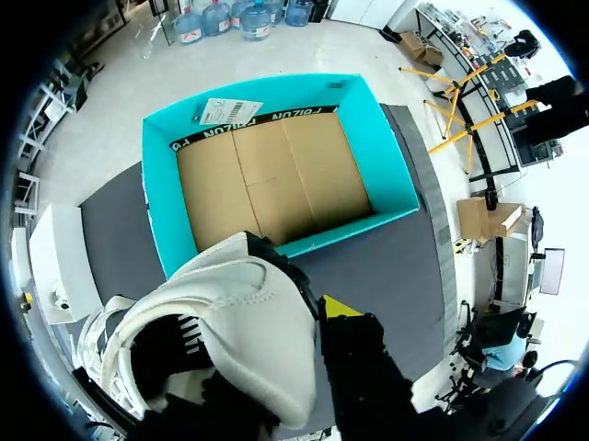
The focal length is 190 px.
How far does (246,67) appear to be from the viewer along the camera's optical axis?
3.680 ft

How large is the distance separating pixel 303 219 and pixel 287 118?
238mm

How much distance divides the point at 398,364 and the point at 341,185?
22.81 inches

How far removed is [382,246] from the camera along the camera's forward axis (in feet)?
1.455

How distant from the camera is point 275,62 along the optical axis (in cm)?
118.6

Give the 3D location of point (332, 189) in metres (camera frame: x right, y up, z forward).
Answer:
(0.053, 0.079, 0.414)

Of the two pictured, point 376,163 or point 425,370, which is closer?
point 376,163

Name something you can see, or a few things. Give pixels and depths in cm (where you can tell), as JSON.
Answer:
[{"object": "teal shoebox", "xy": [391, 169], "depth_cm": 32.2}, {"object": "heel collar", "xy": [235, 317]}]

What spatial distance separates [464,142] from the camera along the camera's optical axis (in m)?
1.634

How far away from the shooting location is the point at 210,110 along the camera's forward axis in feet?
0.866

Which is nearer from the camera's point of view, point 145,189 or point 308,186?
point 145,189

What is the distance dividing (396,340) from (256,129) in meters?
0.668

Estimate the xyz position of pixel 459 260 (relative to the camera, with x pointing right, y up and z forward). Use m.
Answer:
(1.568, -0.357, 1.531)

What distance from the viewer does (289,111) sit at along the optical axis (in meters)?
0.367

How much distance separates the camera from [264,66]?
116.2cm

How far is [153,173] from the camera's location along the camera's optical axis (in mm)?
221

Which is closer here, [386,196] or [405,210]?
[405,210]

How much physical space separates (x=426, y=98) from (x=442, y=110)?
1.174 ft
